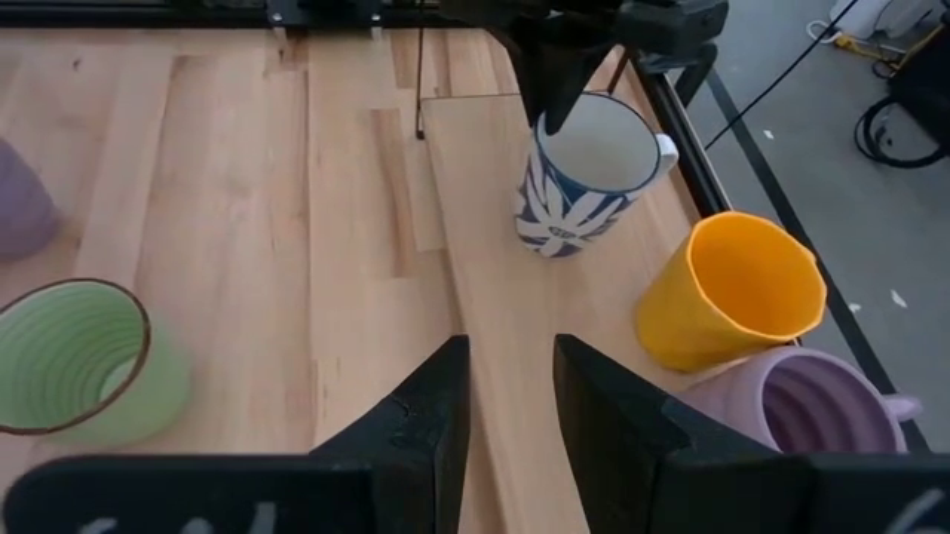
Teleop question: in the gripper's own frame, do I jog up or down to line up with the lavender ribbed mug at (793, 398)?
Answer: Shift down.
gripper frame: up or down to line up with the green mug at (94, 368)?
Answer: Go down.
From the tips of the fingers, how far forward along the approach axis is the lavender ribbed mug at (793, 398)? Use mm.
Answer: About 153 millimeters along the axis.
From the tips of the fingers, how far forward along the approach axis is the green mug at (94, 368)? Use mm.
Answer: About 188 millimeters along the axis.
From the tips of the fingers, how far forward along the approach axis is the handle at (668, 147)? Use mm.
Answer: About 240 millimeters along the axis.
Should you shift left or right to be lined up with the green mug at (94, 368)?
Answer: Pretty sure it's left.
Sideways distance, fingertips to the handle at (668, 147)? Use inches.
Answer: Close to 4.8 inches right.
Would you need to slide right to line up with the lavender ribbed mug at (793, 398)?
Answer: Yes.
